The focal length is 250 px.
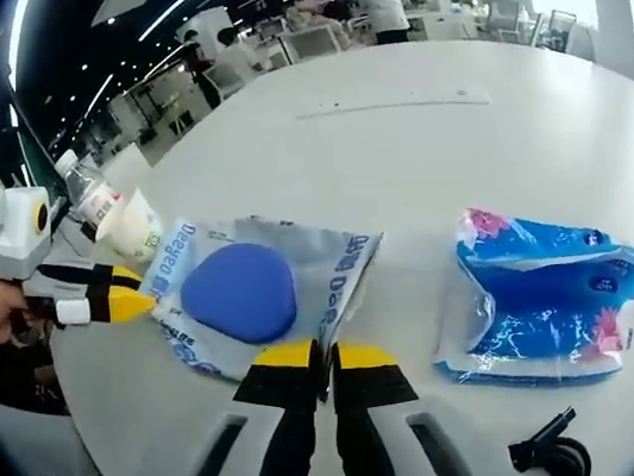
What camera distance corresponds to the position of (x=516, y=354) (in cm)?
8.8

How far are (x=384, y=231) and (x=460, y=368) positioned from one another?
11.0cm

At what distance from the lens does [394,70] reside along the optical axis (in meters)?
0.415

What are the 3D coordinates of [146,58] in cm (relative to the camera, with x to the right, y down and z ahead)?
(-371.4, -381.1, 341.8)

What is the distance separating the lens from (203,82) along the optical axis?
2670mm

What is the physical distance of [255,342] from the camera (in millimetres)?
148

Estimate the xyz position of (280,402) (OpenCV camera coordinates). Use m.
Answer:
(-0.012, 0.051, 0.066)

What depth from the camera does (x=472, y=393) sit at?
92mm

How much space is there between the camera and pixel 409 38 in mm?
1982

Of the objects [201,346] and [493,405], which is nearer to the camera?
[493,405]

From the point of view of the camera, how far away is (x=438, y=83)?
0.322m

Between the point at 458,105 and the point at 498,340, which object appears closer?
the point at 498,340

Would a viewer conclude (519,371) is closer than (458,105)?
Yes

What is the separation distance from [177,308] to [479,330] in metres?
0.219

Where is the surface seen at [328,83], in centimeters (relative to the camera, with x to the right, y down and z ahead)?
(2.3, -32.7, 46.3)

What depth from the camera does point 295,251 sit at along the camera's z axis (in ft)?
0.583

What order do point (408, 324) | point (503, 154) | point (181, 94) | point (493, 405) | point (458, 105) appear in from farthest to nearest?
point (181, 94) → point (458, 105) → point (503, 154) → point (408, 324) → point (493, 405)

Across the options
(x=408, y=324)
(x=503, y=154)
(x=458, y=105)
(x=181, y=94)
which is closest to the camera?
(x=408, y=324)

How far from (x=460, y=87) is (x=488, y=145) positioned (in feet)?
0.592

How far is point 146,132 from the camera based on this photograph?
13.498ft

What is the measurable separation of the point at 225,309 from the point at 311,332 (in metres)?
0.068

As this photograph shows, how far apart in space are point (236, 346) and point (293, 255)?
0.076 meters

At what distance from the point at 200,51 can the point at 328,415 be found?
363.2 centimetres
